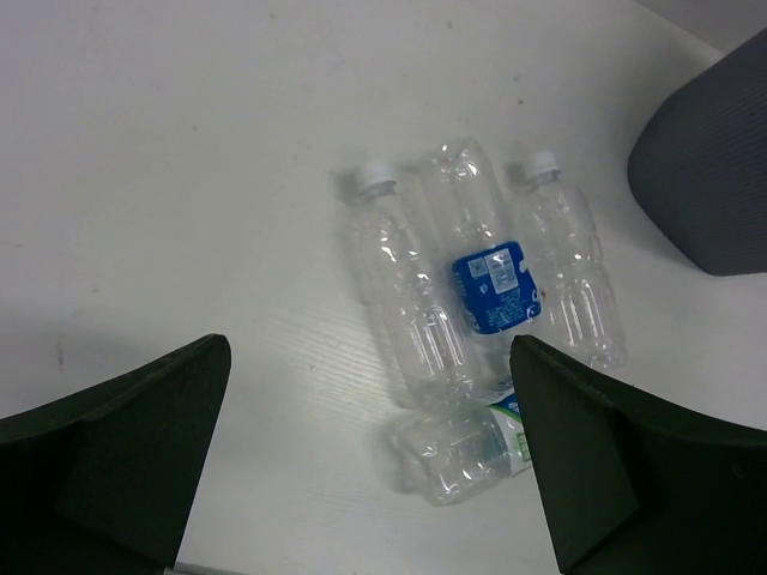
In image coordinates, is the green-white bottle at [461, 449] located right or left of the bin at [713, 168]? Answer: left
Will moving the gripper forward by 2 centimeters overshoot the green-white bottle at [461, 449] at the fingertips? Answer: no
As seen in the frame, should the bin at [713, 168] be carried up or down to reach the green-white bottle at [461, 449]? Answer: down
